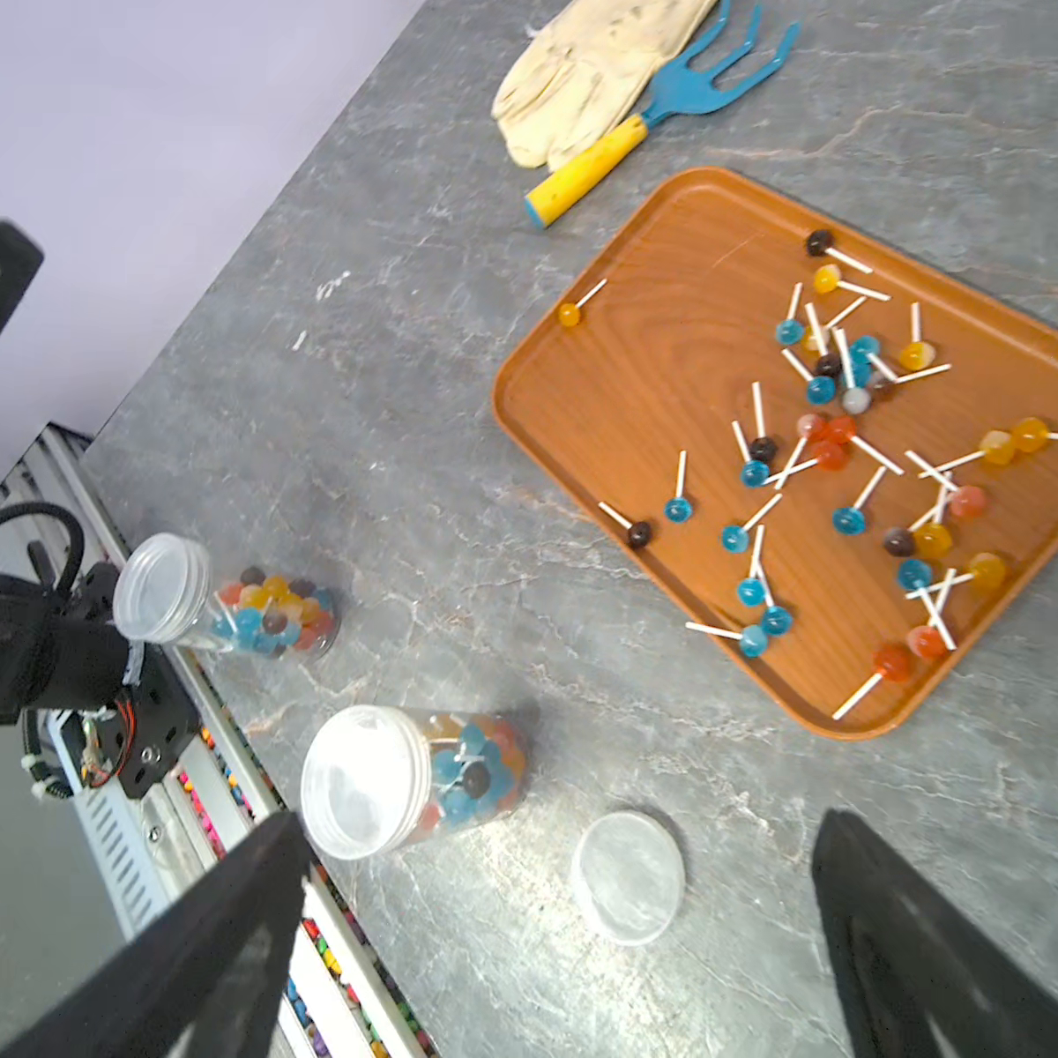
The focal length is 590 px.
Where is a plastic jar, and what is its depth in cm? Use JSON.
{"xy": [406, 773], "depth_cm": 24.3}
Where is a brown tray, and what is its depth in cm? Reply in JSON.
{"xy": [617, 391], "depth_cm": 38.9}
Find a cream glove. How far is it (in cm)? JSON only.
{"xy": [582, 71], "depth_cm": 48.4}
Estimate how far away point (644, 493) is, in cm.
36.0
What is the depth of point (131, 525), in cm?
53.6
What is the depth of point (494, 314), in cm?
45.2
